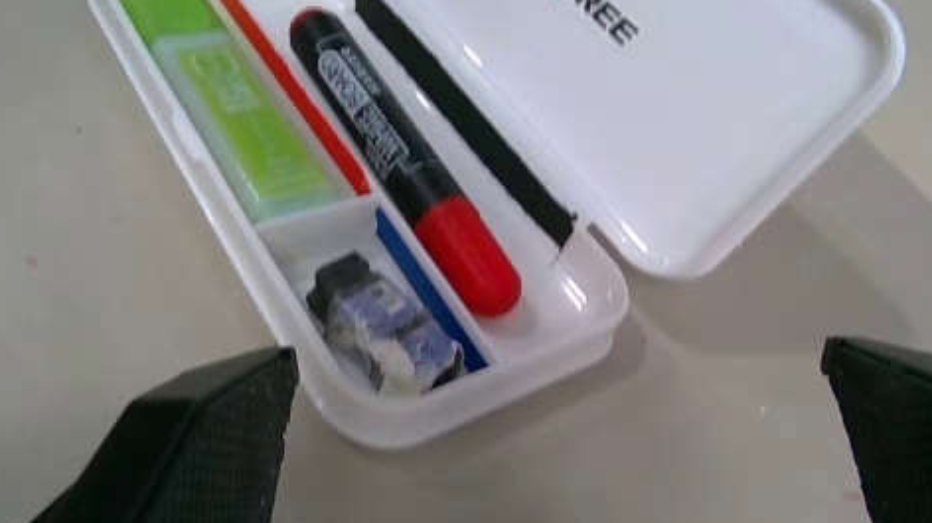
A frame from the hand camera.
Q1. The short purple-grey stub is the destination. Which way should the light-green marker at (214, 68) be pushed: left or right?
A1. right

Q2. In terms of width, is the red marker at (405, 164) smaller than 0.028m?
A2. Yes.

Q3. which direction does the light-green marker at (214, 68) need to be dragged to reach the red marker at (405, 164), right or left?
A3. right

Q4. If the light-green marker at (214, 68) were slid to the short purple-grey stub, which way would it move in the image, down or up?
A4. down

